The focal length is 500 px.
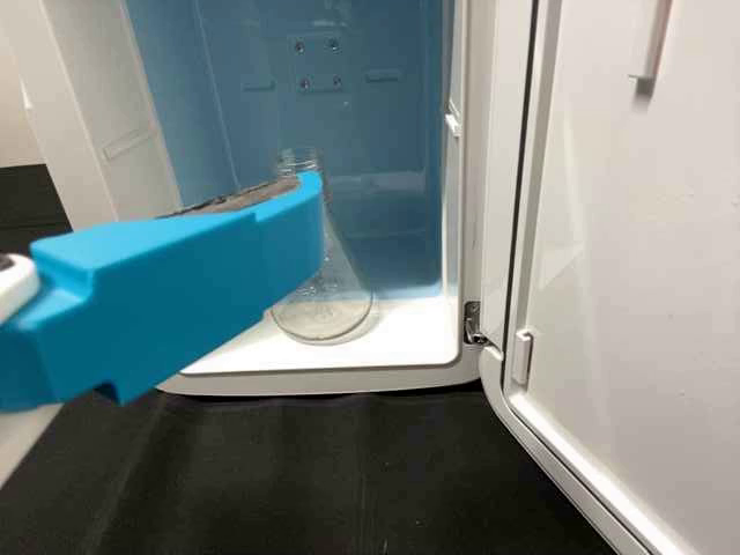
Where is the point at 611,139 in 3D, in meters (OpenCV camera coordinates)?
(0.106, -0.060, 0.224)

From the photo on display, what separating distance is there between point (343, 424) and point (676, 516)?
9.23 inches

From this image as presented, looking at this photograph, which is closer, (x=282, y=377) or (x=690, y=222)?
(x=690, y=222)

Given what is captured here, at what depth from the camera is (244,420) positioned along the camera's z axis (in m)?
0.419

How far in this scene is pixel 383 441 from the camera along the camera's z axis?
0.388 m

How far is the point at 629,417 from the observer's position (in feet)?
0.847

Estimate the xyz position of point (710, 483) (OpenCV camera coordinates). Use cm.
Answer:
(14.7, 9.0, 22.1)

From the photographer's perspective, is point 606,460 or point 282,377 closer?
point 606,460

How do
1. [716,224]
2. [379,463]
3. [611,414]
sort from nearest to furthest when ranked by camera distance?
[716,224], [611,414], [379,463]

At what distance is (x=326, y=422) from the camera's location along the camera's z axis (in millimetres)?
410

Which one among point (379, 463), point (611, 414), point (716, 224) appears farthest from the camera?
point (379, 463)

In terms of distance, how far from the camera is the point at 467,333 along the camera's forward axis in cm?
38.3

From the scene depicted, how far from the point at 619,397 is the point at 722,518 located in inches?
2.53

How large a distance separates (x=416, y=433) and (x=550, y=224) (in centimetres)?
20.2

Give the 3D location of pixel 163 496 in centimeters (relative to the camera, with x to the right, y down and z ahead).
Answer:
(-14.7, 15.6, 36.1)

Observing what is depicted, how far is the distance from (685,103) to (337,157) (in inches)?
11.51

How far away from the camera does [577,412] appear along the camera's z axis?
295 mm

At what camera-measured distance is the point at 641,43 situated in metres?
0.198

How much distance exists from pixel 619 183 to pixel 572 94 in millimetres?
48

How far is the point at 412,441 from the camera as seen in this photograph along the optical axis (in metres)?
0.386

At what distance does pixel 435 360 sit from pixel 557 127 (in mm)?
220

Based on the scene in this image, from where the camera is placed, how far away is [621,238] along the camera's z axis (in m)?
0.232

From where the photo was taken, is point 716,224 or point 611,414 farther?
point 611,414
